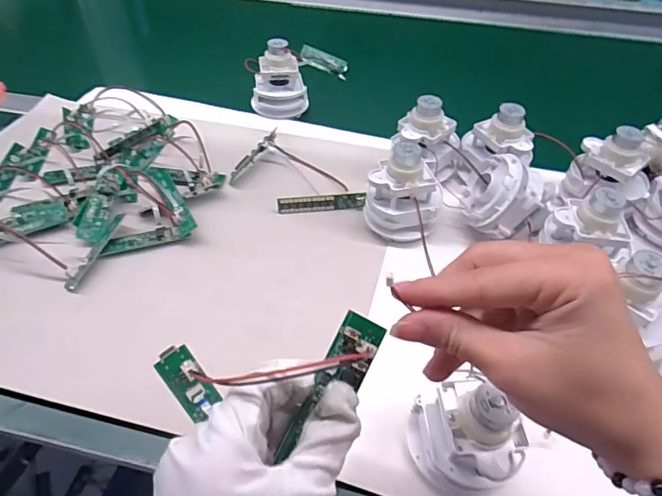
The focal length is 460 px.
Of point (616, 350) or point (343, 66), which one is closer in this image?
point (616, 350)

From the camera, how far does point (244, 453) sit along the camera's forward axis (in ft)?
0.576

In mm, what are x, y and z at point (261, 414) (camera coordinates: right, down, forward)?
(-28, 67, 185)

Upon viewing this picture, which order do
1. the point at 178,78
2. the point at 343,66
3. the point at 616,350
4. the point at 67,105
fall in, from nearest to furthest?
1. the point at 616,350
2. the point at 67,105
3. the point at 343,66
4. the point at 178,78

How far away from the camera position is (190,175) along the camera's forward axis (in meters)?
0.476

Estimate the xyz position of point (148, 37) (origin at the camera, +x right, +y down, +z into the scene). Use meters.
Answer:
(-0.435, -0.501, 1.104)

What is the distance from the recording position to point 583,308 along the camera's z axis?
0.162 meters

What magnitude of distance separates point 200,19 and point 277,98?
2.227 feet

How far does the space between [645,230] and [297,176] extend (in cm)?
34.1

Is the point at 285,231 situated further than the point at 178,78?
No

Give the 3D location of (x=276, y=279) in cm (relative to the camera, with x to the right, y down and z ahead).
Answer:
(-4.9, 2.8, 42.2)

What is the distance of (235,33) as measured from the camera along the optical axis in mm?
1100

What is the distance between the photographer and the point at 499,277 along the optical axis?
17.5cm

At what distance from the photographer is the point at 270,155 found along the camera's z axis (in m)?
0.507

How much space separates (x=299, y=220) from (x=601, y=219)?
0.259m

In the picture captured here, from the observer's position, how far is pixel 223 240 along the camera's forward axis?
43.9 cm

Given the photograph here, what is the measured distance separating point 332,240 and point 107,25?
0.926 meters

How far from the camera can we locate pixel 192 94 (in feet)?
3.923

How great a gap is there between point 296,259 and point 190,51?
2.991 feet

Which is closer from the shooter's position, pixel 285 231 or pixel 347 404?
pixel 347 404

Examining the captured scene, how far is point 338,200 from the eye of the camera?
1.507ft

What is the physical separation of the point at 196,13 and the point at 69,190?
2.599ft

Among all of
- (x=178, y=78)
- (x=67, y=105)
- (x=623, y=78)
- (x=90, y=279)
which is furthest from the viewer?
(x=178, y=78)
